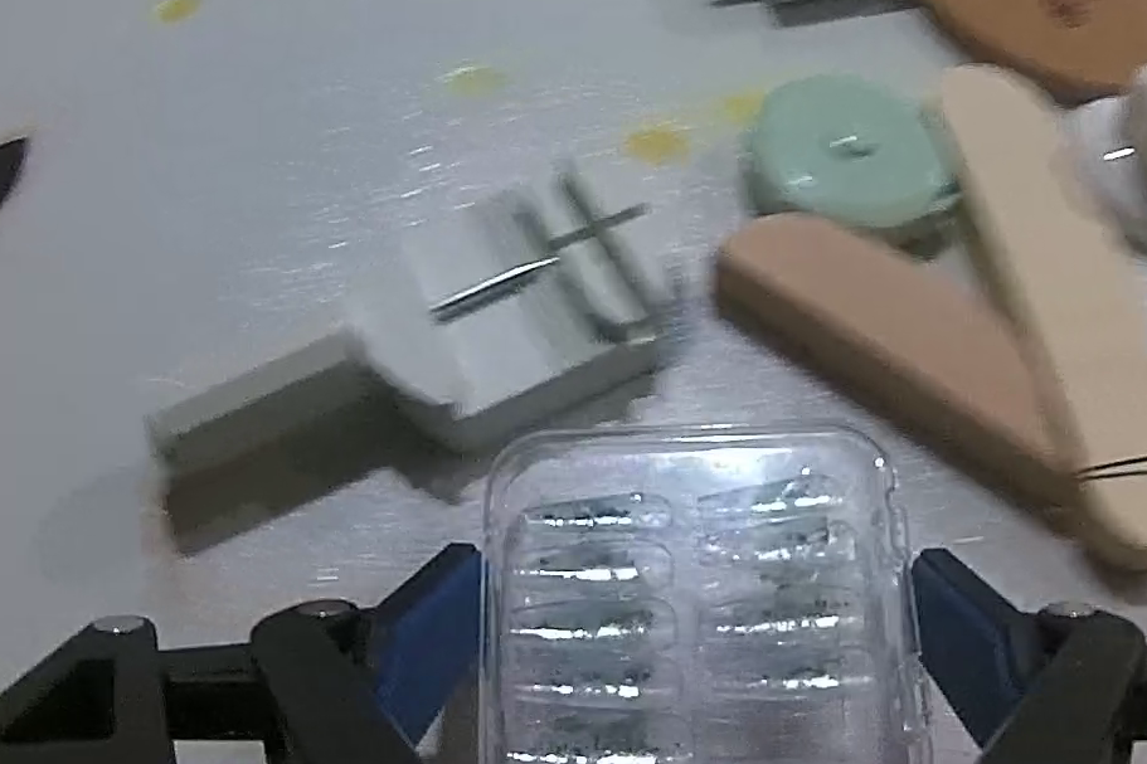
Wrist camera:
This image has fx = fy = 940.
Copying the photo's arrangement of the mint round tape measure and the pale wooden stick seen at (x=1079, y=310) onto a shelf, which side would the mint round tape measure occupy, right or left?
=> left
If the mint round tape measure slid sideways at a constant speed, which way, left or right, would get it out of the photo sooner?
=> right
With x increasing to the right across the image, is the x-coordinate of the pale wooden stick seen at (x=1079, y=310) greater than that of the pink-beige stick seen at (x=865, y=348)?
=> yes
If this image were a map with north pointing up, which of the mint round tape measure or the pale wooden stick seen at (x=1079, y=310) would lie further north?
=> the mint round tape measure
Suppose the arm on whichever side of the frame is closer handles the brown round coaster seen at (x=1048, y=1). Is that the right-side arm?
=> yes
